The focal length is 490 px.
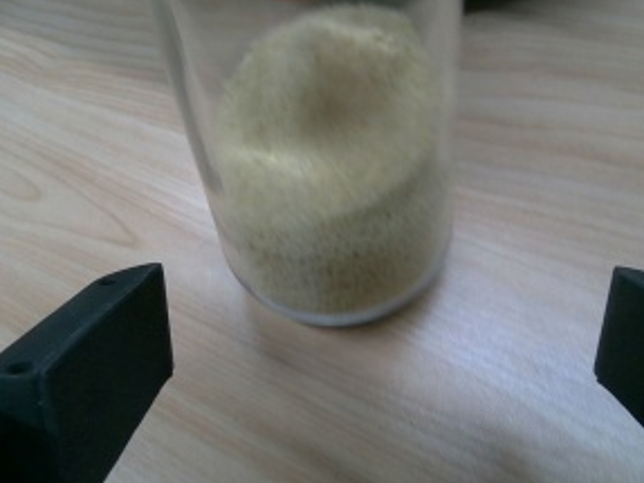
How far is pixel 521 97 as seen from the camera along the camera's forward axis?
204 mm

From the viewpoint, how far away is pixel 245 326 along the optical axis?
0.154 metres

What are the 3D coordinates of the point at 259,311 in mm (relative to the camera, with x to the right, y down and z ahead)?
(-20, 22, 156)

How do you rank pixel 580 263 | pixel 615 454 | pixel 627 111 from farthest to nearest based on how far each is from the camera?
pixel 627 111 > pixel 580 263 > pixel 615 454

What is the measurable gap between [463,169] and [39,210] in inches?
6.38

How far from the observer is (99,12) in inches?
10.62

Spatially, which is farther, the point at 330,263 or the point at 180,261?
the point at 180,261

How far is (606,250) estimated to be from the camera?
0.517 ft

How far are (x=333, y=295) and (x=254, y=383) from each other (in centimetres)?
3.5

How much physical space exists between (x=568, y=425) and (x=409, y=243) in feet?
0.214

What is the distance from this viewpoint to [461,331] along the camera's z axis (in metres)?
0.146

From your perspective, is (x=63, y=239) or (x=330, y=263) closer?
(x=330, y=263)

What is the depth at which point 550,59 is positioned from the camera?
0.217 m

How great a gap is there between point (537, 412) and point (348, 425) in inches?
2.04

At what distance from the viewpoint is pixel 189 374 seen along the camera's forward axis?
0.480 ft

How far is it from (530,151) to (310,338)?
112 mm

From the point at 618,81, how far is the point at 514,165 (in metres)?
0.070

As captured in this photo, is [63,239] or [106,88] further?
[106,88]

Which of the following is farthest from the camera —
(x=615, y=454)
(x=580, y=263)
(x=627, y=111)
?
(x=627, y=111)

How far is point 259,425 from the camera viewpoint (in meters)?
0.136

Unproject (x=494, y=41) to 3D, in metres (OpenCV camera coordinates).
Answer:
(0.082, -0.094, 0.228)

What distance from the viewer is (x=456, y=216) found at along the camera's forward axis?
17.1 centimetres

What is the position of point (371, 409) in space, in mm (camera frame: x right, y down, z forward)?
(14, 47, 135)
